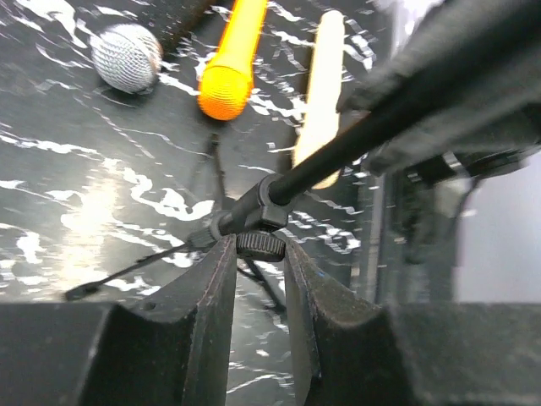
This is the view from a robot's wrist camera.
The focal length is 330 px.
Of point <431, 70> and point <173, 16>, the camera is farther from point <173, 16>.
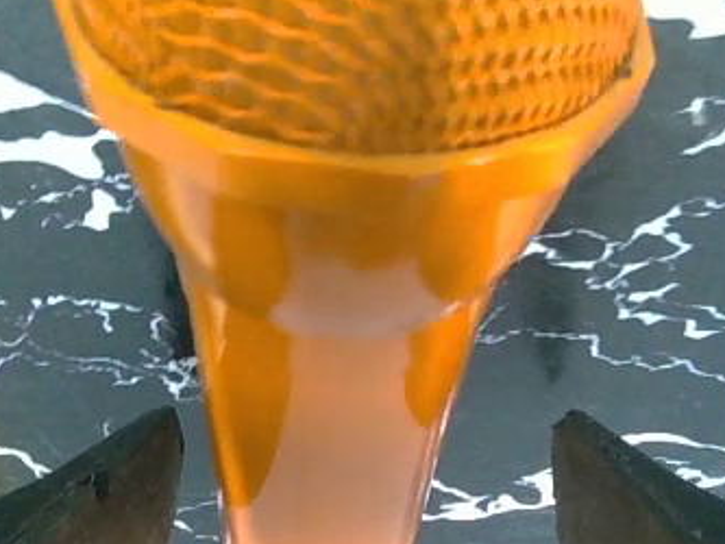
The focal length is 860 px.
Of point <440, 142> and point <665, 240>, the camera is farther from point <665, 240>.
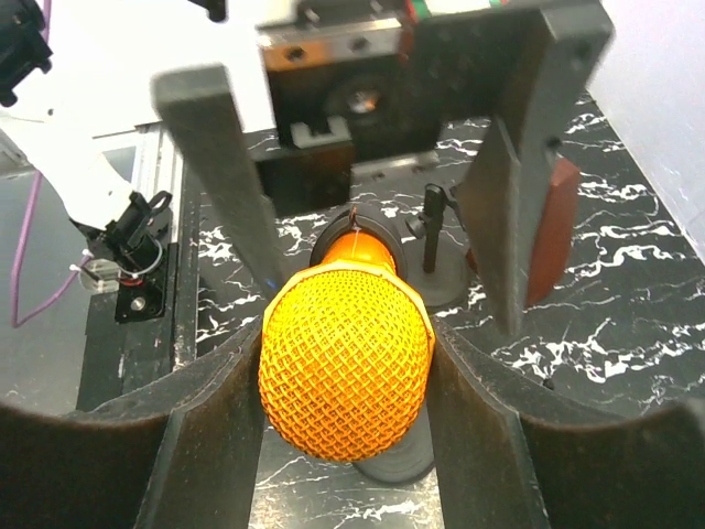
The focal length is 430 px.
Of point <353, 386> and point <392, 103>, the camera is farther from point <392, 103>.
